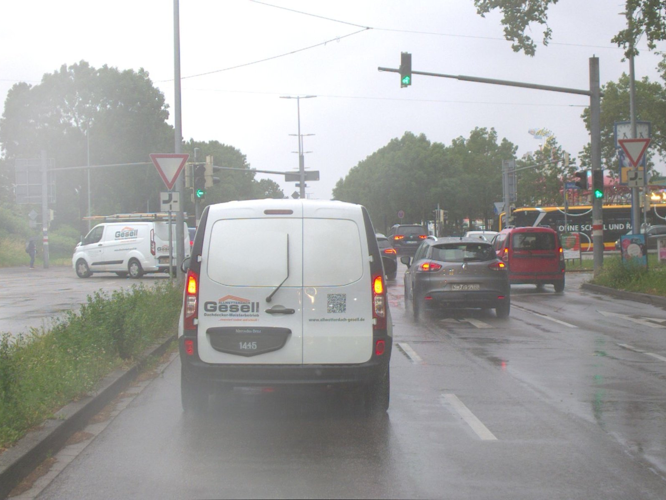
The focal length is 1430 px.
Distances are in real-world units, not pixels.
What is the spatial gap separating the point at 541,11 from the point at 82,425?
21850mm

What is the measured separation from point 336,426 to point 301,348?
0.67 meters

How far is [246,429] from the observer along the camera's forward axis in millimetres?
11053

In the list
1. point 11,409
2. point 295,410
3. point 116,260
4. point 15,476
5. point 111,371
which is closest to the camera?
point 15,476

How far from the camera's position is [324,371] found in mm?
11033

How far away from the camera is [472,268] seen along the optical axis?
24.5m

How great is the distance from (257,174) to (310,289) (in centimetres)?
98

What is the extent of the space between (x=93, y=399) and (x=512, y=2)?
21414mm

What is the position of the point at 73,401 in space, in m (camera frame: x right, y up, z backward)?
(-2.05, -1.18, -11.21)

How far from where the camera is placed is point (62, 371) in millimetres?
13078

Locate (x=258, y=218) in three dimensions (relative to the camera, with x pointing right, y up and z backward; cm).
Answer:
(-58, 24, -1112)

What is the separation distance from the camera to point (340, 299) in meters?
11.1

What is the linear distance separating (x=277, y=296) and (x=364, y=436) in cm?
126

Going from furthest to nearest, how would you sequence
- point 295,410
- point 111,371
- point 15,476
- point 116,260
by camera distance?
point 116,260 > point 111,371 > point 295,410 > point 15,476

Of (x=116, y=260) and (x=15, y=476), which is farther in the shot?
(x=116, y=260)

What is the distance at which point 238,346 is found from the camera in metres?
11.0

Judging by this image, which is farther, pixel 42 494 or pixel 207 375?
pixel 207 375

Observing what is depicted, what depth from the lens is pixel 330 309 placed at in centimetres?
1108

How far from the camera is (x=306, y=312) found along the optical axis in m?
11.1

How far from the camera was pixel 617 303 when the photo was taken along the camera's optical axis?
96.3ft

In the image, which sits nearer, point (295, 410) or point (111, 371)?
point (295, 410)

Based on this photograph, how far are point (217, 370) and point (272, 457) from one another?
0.79 metres

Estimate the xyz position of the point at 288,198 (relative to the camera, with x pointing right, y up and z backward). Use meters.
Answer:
(-0.35, 0.40, -11.17)
